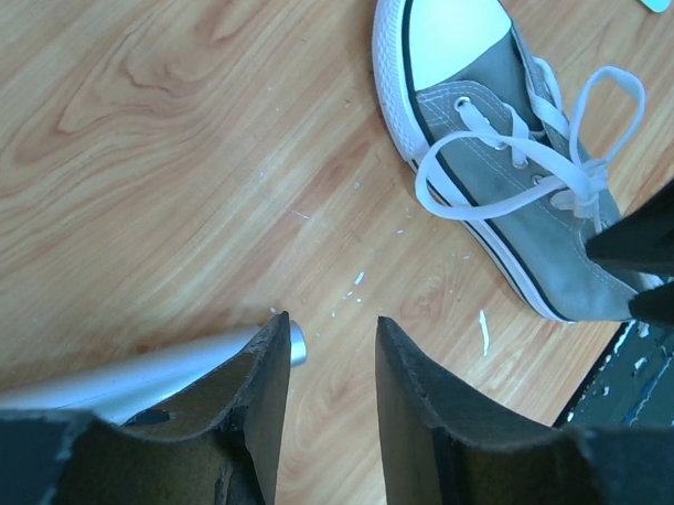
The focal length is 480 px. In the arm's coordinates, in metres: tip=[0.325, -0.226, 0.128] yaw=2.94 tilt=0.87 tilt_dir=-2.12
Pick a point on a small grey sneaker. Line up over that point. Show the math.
Small grey sneaker: at (482, 131)
Spot straight below the gripper: (250, 281)
Offset right in the image ≈ 0.115 m
Offset up in the image ≈ 0.083 m
Image right, in the arm's axes = (cos(yaw), sin(yaw)) = (cos(2.94), sin(2.94)) = (-0.980, 0.200)
Image up, in the arm's axes = (-sin(yaw), cos(yaw)) = (-0.200, -0.980)
Move = offset right · image right + offset up · image up = 0.115 · (-0.980, 0.200) + 0.083 · (-0.200, -0.980) = (-0.129, -0.058) m
New position = tip + move = (0.325, -0.226) + (-0.129, -0.058) = (0.196, -0.284) m
Length of the move = √((-0.129)² + (-0.058)²) = 0.141 m
Lined up before the move (within 0.02 m)? 0.141 ≥ 0.02, so no
